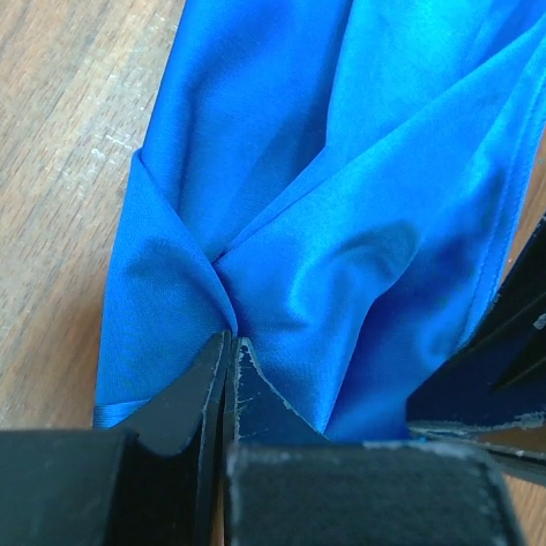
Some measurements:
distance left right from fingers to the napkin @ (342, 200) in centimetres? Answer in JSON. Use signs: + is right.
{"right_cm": 3.8}

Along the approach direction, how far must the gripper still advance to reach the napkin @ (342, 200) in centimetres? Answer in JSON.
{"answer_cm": 4.1}

